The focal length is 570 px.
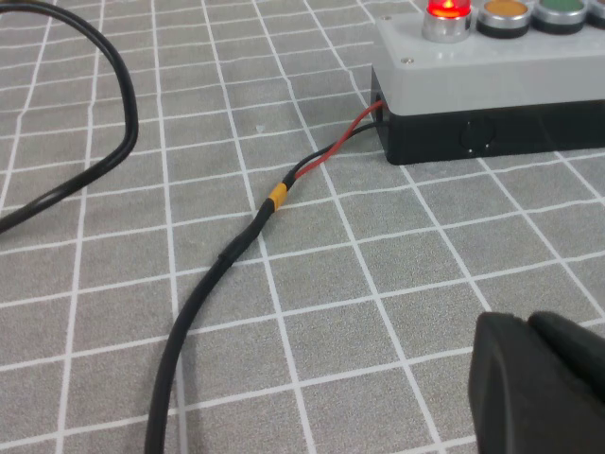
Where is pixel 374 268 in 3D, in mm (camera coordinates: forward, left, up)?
(296, -41, -18)

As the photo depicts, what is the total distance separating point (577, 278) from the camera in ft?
0.930

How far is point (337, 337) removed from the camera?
10.44 inches

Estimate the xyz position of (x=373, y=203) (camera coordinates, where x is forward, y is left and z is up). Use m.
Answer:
(0.333, -0.045, 0.018)

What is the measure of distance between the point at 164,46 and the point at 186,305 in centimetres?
30.6

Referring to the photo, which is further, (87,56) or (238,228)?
(87,56)

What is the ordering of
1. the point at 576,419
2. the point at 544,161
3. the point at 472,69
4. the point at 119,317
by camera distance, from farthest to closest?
the point at 544,161
the point at 472,69
the point at 119,317
the point at 576,419

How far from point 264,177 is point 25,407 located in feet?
0.598

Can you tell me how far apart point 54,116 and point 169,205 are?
5.82 inches

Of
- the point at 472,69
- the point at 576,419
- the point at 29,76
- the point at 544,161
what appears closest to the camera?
the point at 576,419

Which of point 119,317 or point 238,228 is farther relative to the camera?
point 238,228

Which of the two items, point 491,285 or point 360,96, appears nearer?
point 491,285

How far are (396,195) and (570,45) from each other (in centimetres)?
12.7

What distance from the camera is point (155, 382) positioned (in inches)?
9.63

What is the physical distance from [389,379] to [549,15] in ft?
0.752

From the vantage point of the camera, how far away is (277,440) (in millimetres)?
230

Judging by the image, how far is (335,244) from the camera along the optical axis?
31.0 centimetres

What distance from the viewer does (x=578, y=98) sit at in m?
0.337

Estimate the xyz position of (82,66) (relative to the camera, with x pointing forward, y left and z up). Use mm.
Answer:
(482, 178, 140)

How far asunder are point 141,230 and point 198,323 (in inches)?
3.13

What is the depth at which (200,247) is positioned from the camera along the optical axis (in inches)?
12.34

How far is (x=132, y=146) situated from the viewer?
12.44 inches

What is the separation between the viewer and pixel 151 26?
536 mm
